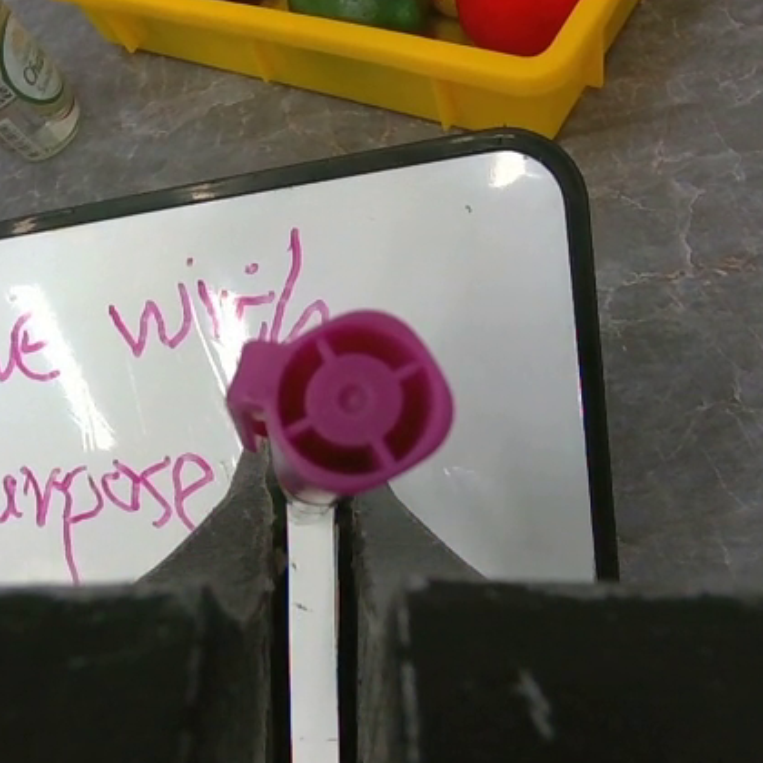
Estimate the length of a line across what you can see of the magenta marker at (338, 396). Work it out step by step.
Actual size ≈ 1.4 cm
Edge pixels: (318, 327), (366, 490)
Size in the image = √((366 - 318)² + (490 - 327)²) = 170 px
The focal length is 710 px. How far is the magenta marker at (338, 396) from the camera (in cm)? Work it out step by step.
Depth = focal length · actual size / size in the image = 710 · 1.4 / 170 = 5.8 cm
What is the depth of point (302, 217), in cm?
19.1
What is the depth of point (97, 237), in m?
0.212
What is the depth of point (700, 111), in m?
0.325
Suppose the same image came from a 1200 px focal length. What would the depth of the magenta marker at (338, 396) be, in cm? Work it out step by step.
Depth = focal length · actual size / size in the image = 1200 · 1.4 / 170 = 9.9 cm
